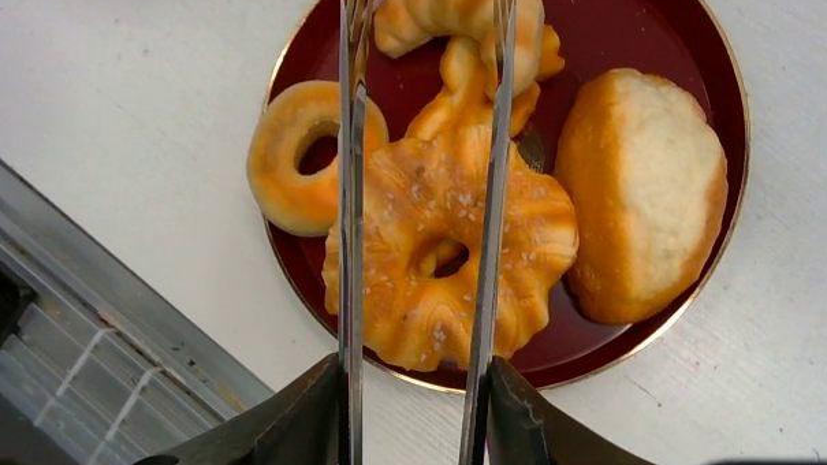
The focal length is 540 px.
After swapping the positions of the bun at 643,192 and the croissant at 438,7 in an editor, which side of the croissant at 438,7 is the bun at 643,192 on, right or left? left
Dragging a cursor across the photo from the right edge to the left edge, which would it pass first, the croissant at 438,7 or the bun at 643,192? the bun
